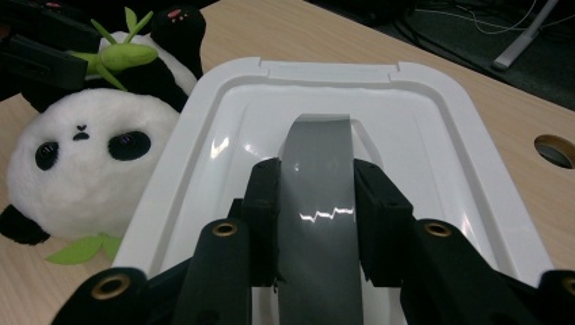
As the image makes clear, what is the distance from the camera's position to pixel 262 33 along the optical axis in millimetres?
467

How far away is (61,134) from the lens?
193 mm

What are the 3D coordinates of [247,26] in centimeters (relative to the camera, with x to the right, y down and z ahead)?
(-6.4, -22.2, 48.0)

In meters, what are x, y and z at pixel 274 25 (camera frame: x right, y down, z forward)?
(-0.020, -0.226, 0.483)

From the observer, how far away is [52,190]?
0.616 ft

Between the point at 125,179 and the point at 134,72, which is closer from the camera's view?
the point at 125,179

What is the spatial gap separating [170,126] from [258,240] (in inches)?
7.03

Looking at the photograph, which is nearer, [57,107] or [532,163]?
[57,107]

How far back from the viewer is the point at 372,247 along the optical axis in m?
0.08

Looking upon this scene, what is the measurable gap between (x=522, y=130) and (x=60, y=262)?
47.1 cm

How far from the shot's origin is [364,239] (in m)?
0.08

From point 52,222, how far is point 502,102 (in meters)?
0.49

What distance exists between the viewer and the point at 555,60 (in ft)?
4.96

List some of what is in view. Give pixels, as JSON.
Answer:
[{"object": "white lid", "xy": [434, 136]}]

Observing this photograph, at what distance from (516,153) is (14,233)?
465mm

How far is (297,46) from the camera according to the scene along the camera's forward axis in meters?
0.45

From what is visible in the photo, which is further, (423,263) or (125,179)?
(125,179)

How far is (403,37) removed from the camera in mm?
1610
